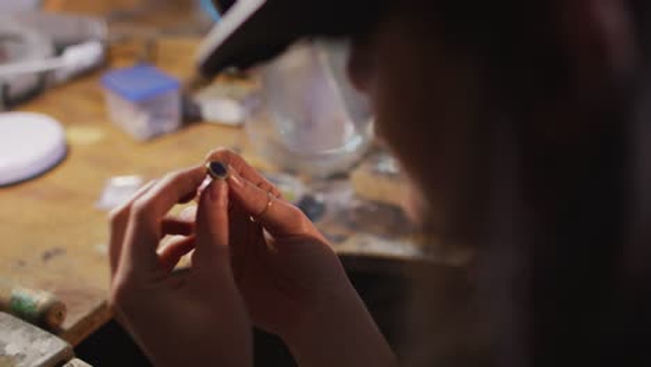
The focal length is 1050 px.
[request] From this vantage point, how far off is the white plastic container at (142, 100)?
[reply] That's 39.2 inches.
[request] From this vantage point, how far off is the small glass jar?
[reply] That's 39.3 inches.
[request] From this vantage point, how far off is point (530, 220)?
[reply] That's 22.5 inches.
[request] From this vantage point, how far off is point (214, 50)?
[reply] That's 24.3 inches.
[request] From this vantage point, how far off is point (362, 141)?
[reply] That's 39.1 inches.
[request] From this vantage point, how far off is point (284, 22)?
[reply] That's 23.1 inches.
